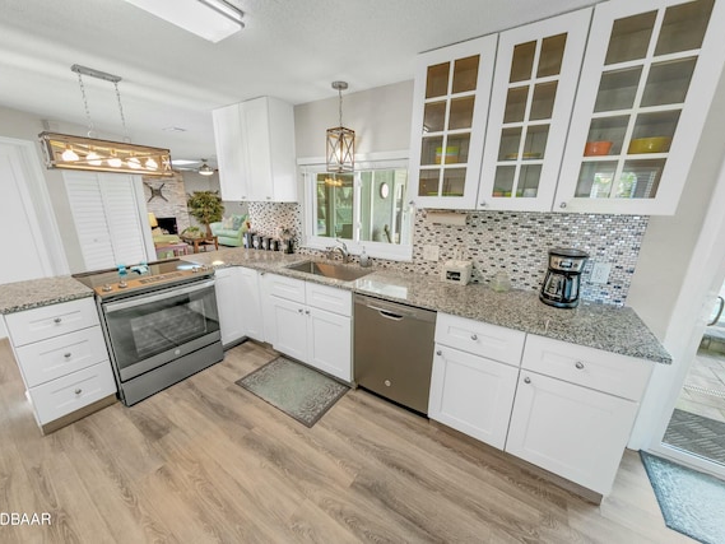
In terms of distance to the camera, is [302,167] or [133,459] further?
[302,167]

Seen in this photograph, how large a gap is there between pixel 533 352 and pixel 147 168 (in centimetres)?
287

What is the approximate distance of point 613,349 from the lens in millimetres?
1248

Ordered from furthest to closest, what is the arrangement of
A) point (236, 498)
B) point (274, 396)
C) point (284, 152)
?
1. point (284, 152)
2. point (274, 396)
3. point (236, 498)

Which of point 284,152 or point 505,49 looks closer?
point 505,49

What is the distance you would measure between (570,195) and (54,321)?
3.18m

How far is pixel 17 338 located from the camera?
156 centimetres

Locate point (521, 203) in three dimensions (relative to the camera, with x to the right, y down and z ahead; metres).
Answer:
(0.92, -0.40, 1.60)

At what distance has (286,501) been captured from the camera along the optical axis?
4.71ft

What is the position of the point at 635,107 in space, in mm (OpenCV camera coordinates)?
(1281, -776, 1318)

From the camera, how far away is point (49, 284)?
1.90 metres

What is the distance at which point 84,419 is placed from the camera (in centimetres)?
188

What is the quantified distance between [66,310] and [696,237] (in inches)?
147

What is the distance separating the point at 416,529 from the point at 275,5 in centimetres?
264

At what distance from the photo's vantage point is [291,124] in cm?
276

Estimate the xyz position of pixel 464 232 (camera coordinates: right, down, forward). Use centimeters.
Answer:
(77, -30, 209)

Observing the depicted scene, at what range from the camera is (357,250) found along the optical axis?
2697 mm

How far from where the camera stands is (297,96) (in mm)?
2513

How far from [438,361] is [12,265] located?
4546 mm

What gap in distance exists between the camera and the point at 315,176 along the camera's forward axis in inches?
115

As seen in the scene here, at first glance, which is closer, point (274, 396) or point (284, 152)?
point (274, 396)

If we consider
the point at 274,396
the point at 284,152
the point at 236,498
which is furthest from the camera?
the point at 284,152

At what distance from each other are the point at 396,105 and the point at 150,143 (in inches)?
182
